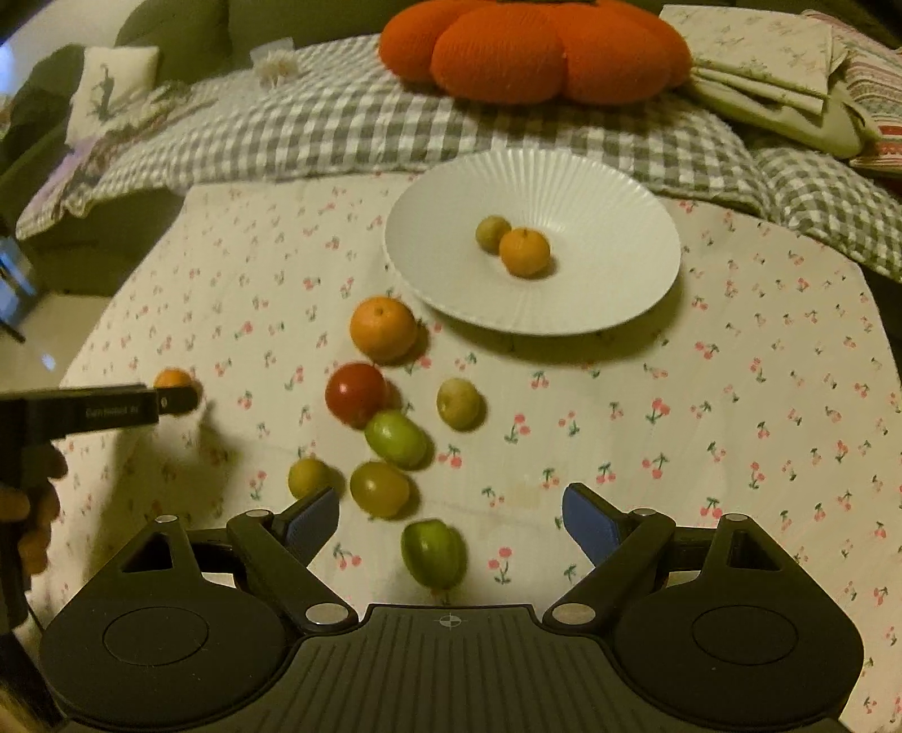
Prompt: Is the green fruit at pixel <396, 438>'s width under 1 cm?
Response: nope

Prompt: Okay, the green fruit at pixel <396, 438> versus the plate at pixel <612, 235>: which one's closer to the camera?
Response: The green fruit is closer to the camera.

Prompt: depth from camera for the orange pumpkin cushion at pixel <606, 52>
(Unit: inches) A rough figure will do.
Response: It's roughly 11 in from the lens.

